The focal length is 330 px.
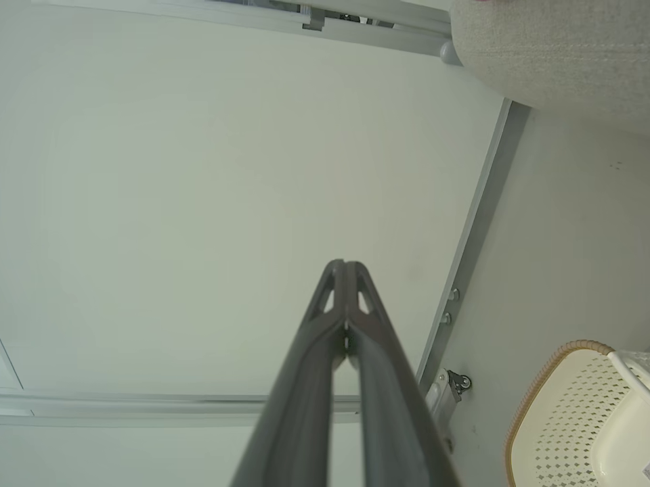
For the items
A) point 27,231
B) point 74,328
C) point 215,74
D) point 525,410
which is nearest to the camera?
point 525,410

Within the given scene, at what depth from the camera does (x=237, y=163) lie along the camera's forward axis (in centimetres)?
68.6

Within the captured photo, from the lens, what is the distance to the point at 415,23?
1.838ft

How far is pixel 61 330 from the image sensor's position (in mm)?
833

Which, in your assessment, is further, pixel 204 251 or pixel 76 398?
pixel 76 398

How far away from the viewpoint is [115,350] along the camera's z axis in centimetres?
87.8

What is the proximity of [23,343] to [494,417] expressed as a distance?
1174 mm

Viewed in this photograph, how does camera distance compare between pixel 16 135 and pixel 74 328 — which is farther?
pixel 74 328

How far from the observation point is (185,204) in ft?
2.38

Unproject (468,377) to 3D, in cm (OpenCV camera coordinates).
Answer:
(36.8, 34.5, 83.7)

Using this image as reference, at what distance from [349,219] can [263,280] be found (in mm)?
265

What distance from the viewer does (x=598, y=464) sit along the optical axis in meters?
0.45

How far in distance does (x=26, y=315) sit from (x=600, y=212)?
1.22 m

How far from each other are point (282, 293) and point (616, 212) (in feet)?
2.25

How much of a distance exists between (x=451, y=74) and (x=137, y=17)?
21.91 inches

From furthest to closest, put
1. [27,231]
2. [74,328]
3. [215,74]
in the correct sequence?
[74,328] > [27,231] > [215,74]

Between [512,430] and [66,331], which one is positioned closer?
[512,430]

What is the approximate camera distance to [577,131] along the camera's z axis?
0.54 metres

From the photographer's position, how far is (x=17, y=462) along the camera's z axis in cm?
83.9

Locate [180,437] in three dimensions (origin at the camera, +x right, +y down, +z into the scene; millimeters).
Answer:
(-386, 522, 887)

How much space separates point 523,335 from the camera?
0.67 m

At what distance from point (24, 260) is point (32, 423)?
47.7 cm

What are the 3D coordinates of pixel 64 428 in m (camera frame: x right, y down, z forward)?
(-0.690, 0.492, 0.868)
